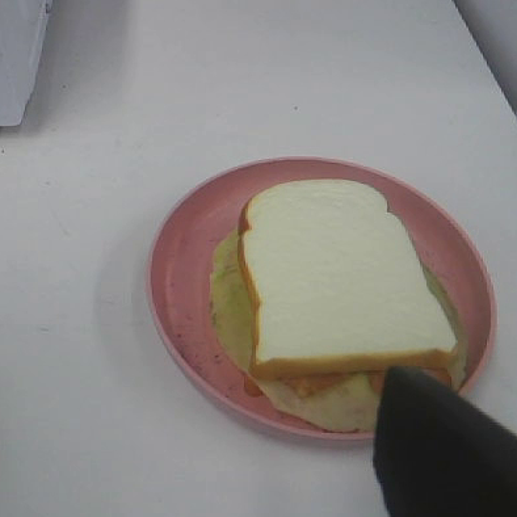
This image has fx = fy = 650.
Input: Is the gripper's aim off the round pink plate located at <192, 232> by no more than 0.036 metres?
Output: no
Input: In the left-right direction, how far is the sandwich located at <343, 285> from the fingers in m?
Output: 0.095 to the right
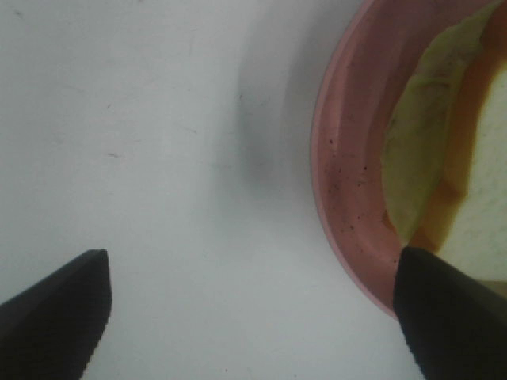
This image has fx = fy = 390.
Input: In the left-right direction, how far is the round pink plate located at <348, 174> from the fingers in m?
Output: 0.053 to the right
